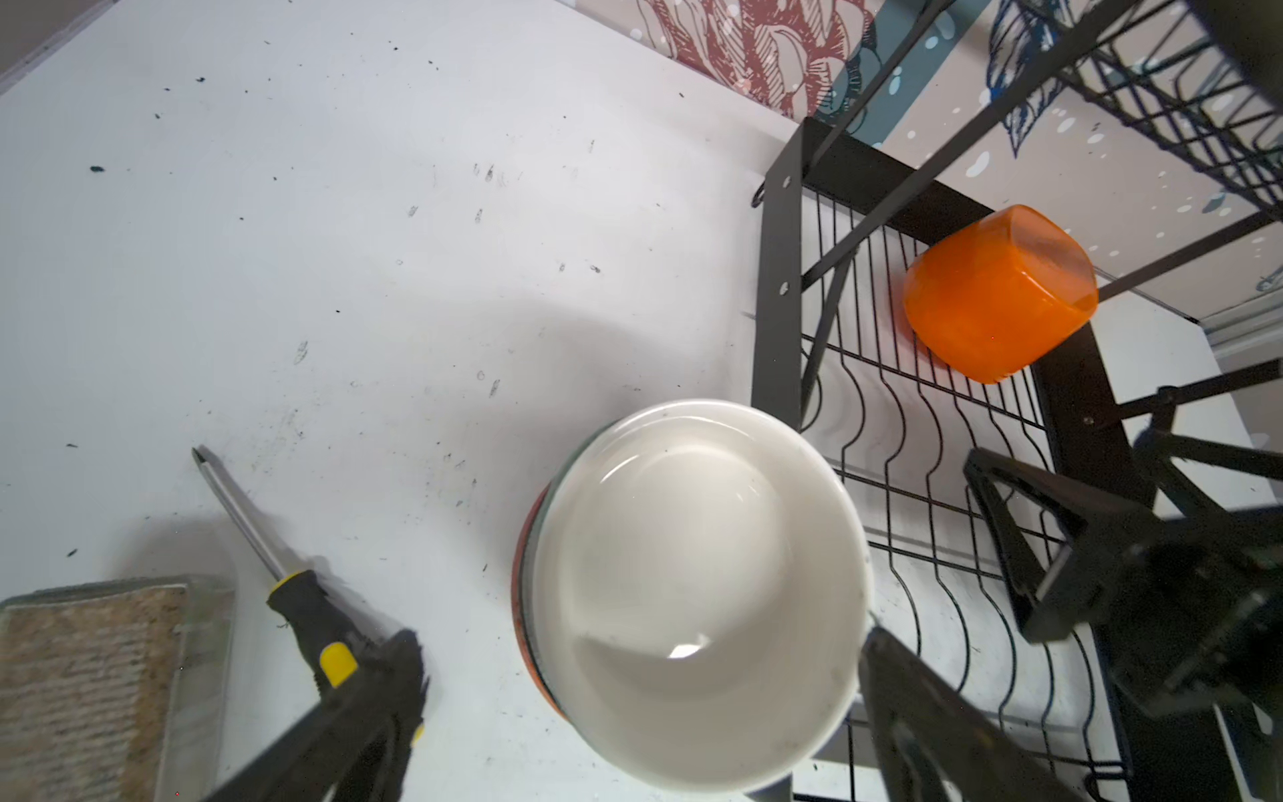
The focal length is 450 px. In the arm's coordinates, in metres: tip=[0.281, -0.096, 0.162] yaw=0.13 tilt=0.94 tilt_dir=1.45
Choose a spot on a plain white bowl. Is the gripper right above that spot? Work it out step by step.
Plain white bowl: pixel (693, 590)
Spot straight below the gripper: (572, 638)
Error right in the picture ≈ 0.044 m
Error up in the picture ≈ 0.014 m
Picture right, in the arm's axes = (cos(yaw), sin(yaw)) = (cos(0.13), sin(0.13)) = (0.992, 0.130)
Picture up, in the arm's axes = (-sin(yaw), cos(yaw)) = (-0.130, 0.992)
Move = error right * picture right + error up * picture up = 0.044 * (0.992, 0.130) + 0.014 * (-0.130, 0.992) = (0.042, 0.020) m
Target = tip + move = (0.281, -0.096) + (0.042, 0.020) = (0.323, -0.076) m
Length of the move = sqrt(0.042^2 + 0.020^2) = 0.047 m
Lined up (within 0.02 m)? 0.047 >= 0.02, so no
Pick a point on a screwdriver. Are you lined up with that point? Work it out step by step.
Screwdriver: pixel (311, 613)
Spot straight below the gripper: (572, 638)
Error right in the picture ≈ -0.095 m
Error up in the picture ≈ 0.008 m
Picture right, in the arm's axes = (cos(yaw), sin(yaw)) = (cos(0.13), sin(0.13)) = (0.992, 0.130)
Picture up, in the arm's axes = (-sin(yaw), cos(yaw)) = (-0.130, 0.992)
Move = error right * picture right + error up * picture up = -0.095 * (0.992, 0.130) + 0.008 * (-0.130, 0.992) = (-0.095, -0.004) m
Target = tip + move = (0.281, -0.096) + (-0.095, -0.004) = (0.186, -0.100) m
Length of the move = sqrt((-0.095)^2 + (-0.004)^2) = 0.095 m
Lined up (within 0.02 m)? 0.095 >= 0.02, so no
